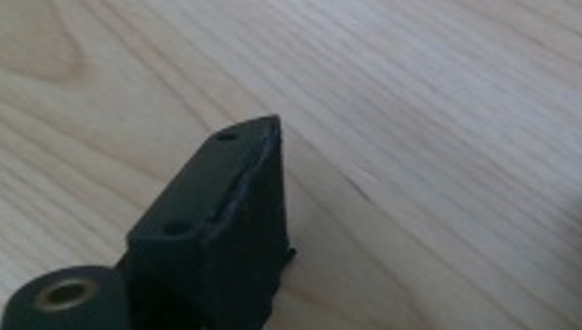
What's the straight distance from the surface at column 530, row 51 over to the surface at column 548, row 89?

9 mm

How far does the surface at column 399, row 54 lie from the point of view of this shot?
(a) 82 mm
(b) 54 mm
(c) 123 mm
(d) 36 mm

c

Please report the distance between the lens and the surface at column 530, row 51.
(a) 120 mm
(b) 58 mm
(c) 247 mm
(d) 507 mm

a

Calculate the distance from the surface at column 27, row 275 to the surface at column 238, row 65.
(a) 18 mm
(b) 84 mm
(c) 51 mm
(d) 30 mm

c

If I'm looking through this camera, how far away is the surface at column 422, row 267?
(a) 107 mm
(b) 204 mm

a

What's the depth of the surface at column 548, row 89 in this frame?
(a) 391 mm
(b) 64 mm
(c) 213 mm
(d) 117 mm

d

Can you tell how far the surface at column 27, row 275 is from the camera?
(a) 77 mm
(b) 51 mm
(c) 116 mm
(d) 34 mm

c

